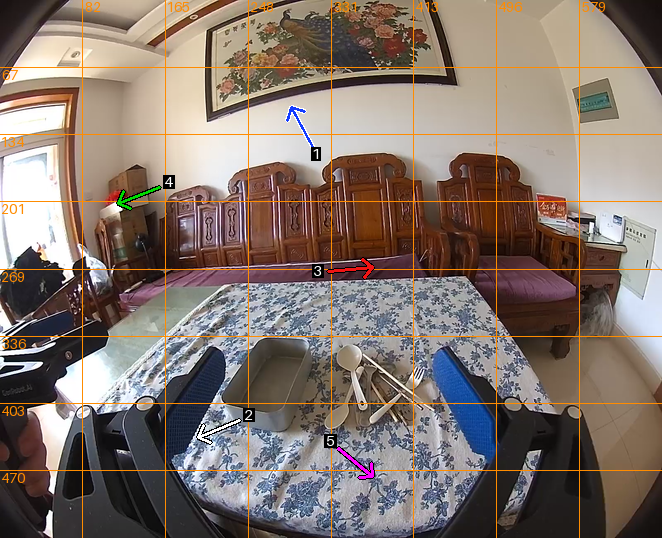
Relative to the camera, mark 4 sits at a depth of 1.489 m.
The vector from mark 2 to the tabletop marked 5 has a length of 0.306 m.
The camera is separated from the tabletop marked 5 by 0.277 m.
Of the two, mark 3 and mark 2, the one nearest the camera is mark 2.
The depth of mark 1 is 1.436 m.
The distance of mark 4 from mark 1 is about 1.577 m.
